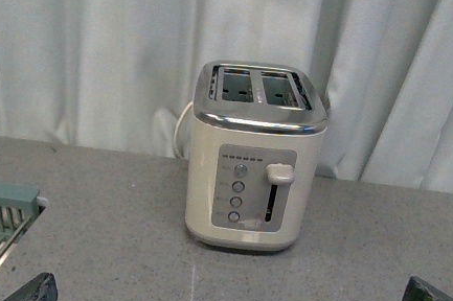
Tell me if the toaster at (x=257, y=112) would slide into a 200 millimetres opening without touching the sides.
yes
